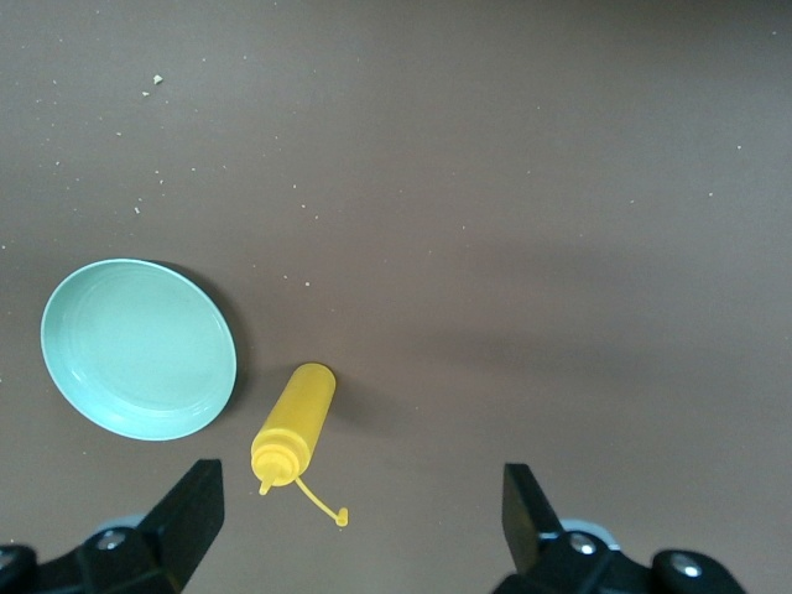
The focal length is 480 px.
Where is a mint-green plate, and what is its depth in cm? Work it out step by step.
Pixel: (139, 345)
Edges: (47, 303), (229, 394)
Span in pixels = √((229 − 47)² + (394 − 303)²) = 203 px
True span ≈ 19.7 cm
Distance from the camera = focal length × true span ÷ span in pixels = 480 × 19.7 ÷ 203 = 46.6 cm
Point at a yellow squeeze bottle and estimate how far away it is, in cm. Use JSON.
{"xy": [281, 451], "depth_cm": 36.9}
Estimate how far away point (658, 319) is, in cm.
47.9
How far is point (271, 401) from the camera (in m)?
0.520
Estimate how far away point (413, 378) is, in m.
0.504
